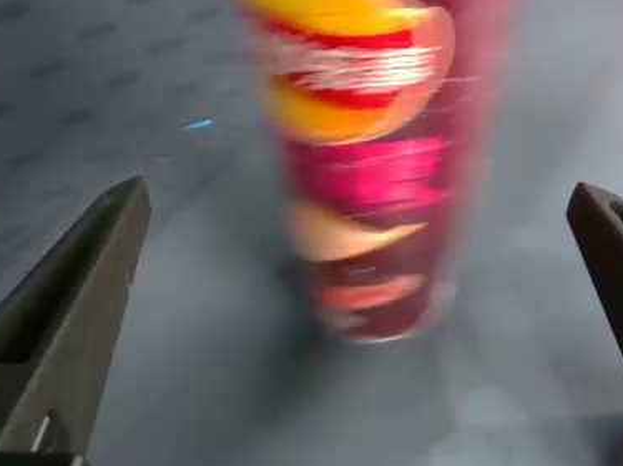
The camera sees point (107,155) at a depth of 241 millimetres.
Of point (198,143) and point (188,359), the more remote from the camera is point (198,143).
Seen from the camera, point (166,274) lies at a depth of 266 millimetres.
Checking point (68,93) against point (605,17), the farther from the camera turns out to be point (605,17).
Judging by eye, point (328,216) is 161 millimetres from the camera.
The vector from point (188,359) to point (328,216) has a length of 115 millimetres.
